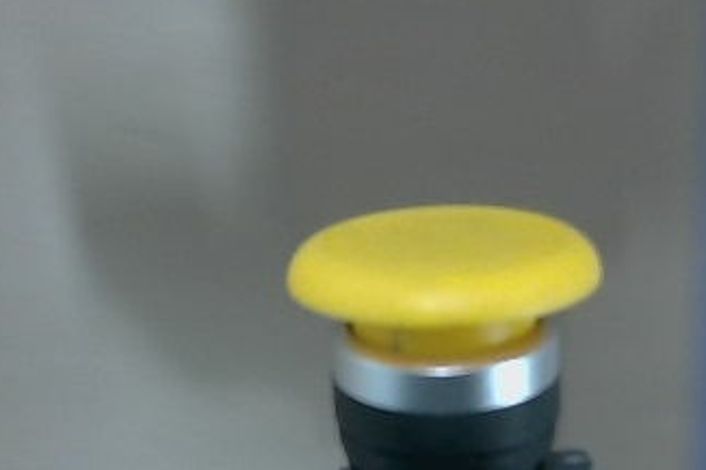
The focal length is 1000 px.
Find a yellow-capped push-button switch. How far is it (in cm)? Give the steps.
Position in the image: (440, 282)
Edge pixels: (289, 282), (598, 282)
Span in the image = 598 - 289 = 309 px
Actual span: about 4.4 cm
Distance = focal length * actual span / span in the image = 1000 * 4.4 / 309 = 14.2 cm
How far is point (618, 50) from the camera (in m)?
0.230
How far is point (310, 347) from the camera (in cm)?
24.8
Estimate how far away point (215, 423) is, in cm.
25.2
